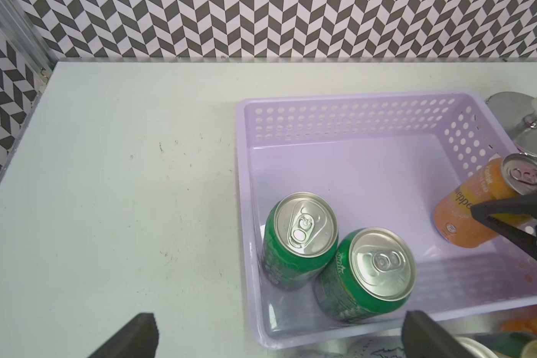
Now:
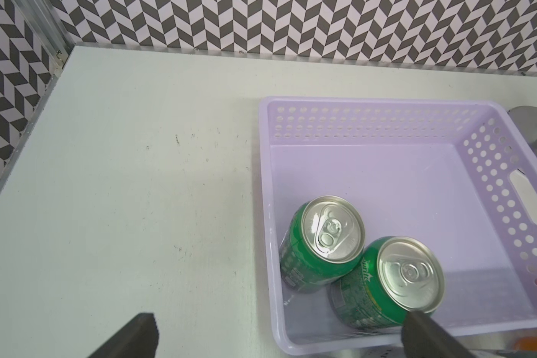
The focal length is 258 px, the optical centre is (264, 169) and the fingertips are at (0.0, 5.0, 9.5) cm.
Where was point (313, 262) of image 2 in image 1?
[288, 258]
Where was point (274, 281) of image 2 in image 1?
[253, 280]
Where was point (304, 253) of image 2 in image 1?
[278, 250]
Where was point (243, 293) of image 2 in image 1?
[229, 294]
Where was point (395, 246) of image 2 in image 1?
[367, 237]
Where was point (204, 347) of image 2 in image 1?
[192, 349]
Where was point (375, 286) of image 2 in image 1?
[348, 277]
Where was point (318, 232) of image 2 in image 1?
[291, 228]
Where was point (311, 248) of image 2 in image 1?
[284, 244]
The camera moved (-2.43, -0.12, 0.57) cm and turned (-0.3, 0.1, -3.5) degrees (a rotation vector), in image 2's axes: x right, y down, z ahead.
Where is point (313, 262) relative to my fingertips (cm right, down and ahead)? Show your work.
Match in image 1: (288, 258)
Lens distortion: small
Corrected for the turn = (288, 258) rotated by (0.3, -0.1, 3.5) degrees = (282, 258)
Disparity in x = 282 − 313 = -31 px
Pixels from centre = 282 − 264 = 18 px
Depth = (focal length × move right − pixels from centre × move ahead) ÷ disparity = (258 × (-2.43) − 18 × 0.57) ÷ (-31) = (-626.94 − 10.26) ÷ (-31) = -637.2 ÷ (-31) = 20.6 cm
Right of the camera ≈ 3.8 cm
Down from the camera ≈ 6.8 cm
Offset = (right, down, depth) − fingertips = (3.8, 6.8, 20.6) − (0.0, 5.0, 9.5) = (3.8, 1.8, 11.1) cm
Between the fingers? no
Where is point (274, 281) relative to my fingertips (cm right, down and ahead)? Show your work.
Match in image 1: (253, 280)
Lens distortion: small
Corrected for the turn = (253, 280) rotated by (0.3, -0.1, 3.5) degrees = (246, 278)
Disparity in x = 246 − 274 = -28 px
Pixels from centre = 246 − 264 = -18 px
Depth = (focal length × move right − pixels from centre × move ahead) ÷ disparity = (258 × (-2.43) − (-18) × 0.57) ÷ (-28) = (-626.94 − (-10.26)) ÷ (-28) = -616.68 ÷ (-28) = 22.0 cm
Right of the camera ≈ 0.8 cm
Down from the camera ≈ 8.9 cm
Offset = (right, down, depth) − fingertips = (0.8, 8.9, 22.0) − (0.0, 5.0, 9.5) = (0.8, 3.9, 12.5) cm
Between the fingers? no
